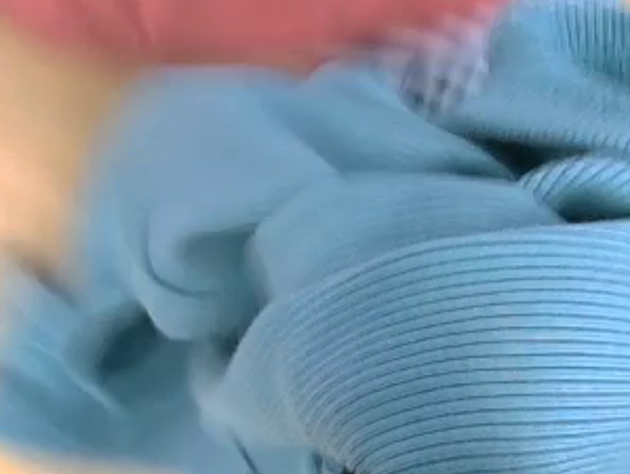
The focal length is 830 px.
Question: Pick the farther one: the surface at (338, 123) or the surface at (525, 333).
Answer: surface at (338, 123)

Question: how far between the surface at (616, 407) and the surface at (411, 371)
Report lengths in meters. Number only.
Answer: 0.027

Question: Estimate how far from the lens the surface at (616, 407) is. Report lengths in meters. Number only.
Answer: 0.100

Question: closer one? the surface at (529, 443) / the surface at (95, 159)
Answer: surface at (529, 443)

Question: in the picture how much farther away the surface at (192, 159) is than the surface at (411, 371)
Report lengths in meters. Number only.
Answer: 0.093

